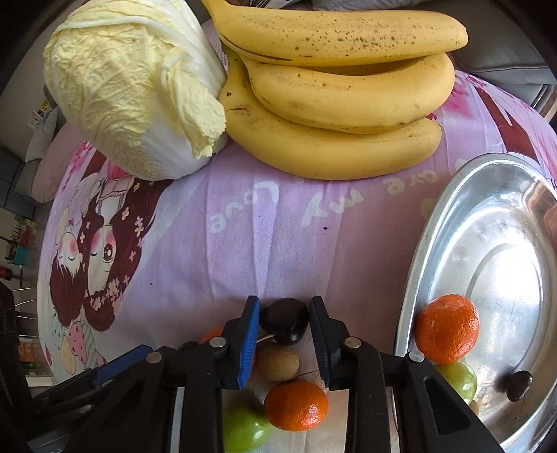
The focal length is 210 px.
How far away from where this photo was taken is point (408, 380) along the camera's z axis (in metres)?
0.057

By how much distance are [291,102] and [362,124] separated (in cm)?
4.1

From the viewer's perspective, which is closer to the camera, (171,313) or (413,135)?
(413,135)

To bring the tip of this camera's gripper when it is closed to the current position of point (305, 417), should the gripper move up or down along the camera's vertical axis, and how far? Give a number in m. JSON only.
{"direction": "down", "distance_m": 0.057}

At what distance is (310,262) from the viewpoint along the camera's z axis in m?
0.133

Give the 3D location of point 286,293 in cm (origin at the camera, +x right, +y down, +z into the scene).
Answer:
(0.2, 3.0, 13.2)

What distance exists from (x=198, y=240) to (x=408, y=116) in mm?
166

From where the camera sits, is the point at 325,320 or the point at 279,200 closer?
the point at 325,320

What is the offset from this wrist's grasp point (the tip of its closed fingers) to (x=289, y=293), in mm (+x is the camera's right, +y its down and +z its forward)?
(3, -7, 2)

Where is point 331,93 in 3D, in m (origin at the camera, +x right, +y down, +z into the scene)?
(0.026, -0.081, 0.091)

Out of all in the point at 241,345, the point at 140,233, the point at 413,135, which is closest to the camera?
the point at 241,345

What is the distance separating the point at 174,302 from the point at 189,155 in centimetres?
11.1

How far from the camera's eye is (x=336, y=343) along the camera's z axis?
0.080m

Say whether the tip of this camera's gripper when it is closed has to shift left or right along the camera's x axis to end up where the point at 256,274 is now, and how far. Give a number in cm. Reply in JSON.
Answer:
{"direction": "left", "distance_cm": 1.8}

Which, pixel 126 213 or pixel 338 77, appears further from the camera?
pixel 126 213

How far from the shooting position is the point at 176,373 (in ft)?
0.205

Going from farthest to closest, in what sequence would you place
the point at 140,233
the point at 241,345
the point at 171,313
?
the point at 140,233 → the point at 171,313 → the point at 241,345

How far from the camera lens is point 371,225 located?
13.0 cm

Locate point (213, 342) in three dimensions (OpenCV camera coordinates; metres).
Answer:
(-0.028, 0.040, 0.078)

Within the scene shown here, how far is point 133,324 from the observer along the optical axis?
15.3 cm

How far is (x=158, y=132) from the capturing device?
3.75 inches

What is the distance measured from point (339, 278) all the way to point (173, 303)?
4.90 inches

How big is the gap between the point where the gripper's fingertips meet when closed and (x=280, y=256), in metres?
0.031

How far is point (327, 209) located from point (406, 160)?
6.9cm

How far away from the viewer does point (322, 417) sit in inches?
3.62

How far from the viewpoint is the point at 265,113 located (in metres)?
0.116

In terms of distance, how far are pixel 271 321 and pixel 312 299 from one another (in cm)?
2.6
